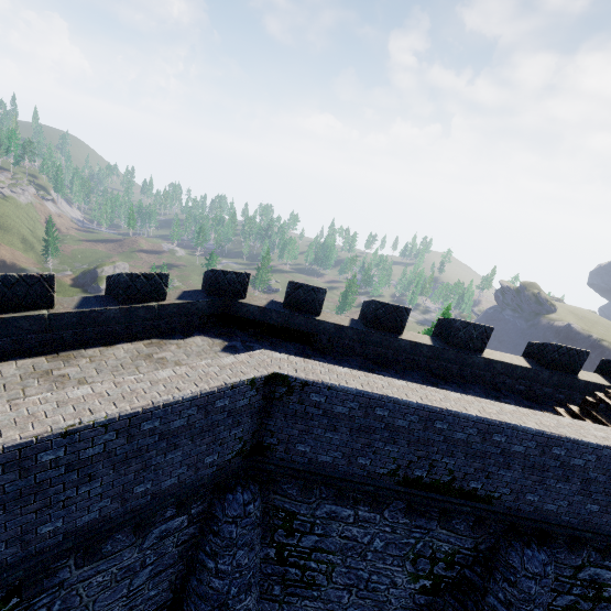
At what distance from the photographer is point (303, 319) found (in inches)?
477

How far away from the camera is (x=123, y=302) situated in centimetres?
953

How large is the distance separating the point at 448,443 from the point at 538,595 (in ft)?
17.6

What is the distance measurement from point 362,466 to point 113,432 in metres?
6.06

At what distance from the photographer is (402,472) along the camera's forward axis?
9.22m

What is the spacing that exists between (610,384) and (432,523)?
842 centimetres

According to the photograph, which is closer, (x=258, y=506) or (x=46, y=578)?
(x=46, y=578)

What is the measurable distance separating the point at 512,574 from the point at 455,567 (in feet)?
5.06

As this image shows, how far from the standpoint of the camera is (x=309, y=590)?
11.1m

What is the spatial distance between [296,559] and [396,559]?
9.92 ft

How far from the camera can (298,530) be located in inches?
415

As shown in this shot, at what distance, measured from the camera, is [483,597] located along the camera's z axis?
10618mm

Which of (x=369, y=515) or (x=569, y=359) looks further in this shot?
(x=569, y=359)

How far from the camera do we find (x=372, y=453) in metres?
9.02

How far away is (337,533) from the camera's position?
10579 millimetres

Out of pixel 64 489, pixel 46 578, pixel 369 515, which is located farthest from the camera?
pixel 369 515

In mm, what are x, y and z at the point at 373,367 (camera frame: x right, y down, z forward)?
(2285, 2106, 12133)

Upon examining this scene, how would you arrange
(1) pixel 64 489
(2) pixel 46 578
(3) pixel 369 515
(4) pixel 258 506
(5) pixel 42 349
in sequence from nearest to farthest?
(1) pixel 64 489 → (2) pixel 46 578 → (5) pixel 42 349 → (4) pixel 258 506 → (3) pixel 369 515

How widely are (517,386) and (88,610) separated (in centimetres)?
1402

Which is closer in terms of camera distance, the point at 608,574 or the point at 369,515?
the point at 369,515

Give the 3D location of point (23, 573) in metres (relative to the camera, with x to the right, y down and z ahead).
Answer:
(-4.75, 4.50, 5.81)

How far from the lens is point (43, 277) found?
7.96 m

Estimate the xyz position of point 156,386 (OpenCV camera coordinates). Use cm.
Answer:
(-286, 157, 665)
